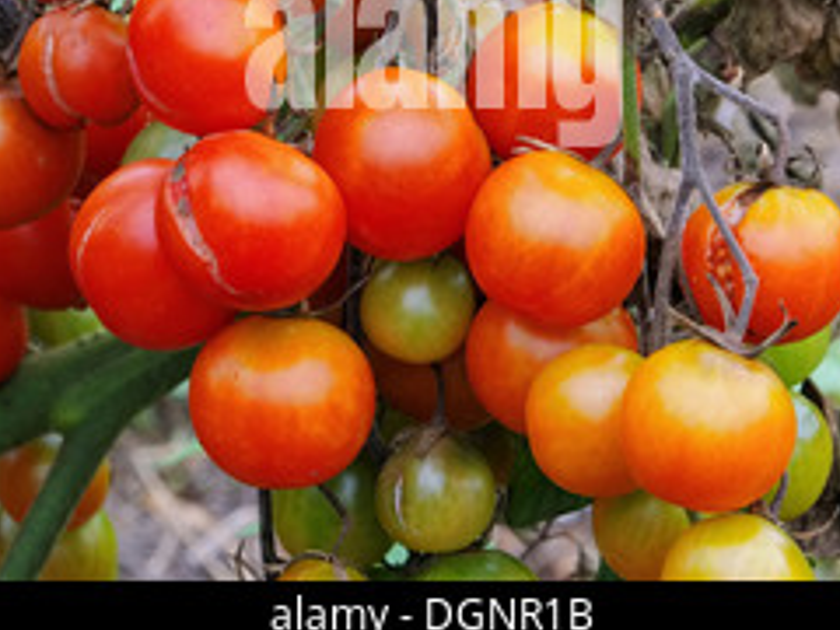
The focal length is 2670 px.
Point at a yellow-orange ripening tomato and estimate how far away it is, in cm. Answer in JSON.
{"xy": [554, 239], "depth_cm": 47.4}
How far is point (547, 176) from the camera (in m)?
0.482
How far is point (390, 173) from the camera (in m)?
0.487
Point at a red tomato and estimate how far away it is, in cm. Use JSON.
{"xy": [138, 264], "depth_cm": 50.6}
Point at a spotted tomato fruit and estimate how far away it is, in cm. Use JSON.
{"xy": [250, 222], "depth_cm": 48.0}
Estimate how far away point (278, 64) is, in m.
0.507
